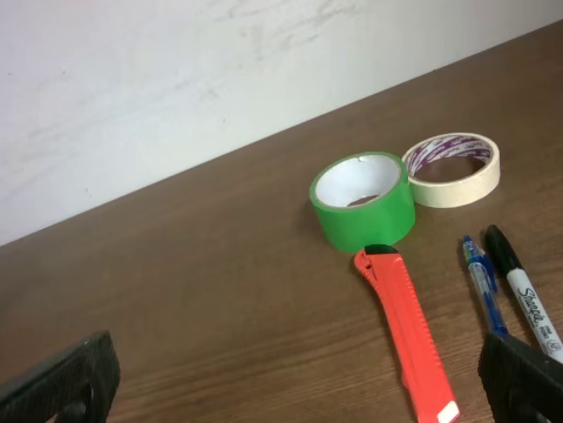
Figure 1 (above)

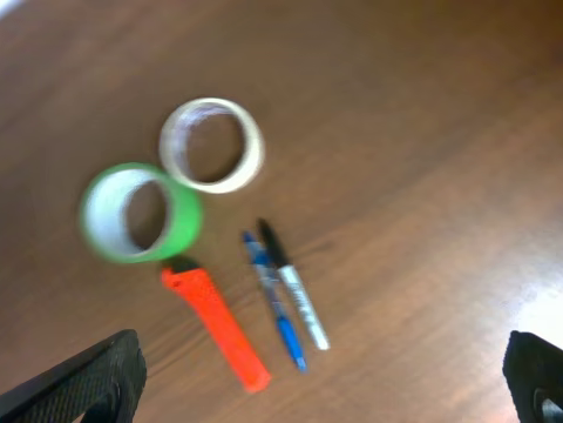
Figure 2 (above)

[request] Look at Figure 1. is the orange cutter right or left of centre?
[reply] right
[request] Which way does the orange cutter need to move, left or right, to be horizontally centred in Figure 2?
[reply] right
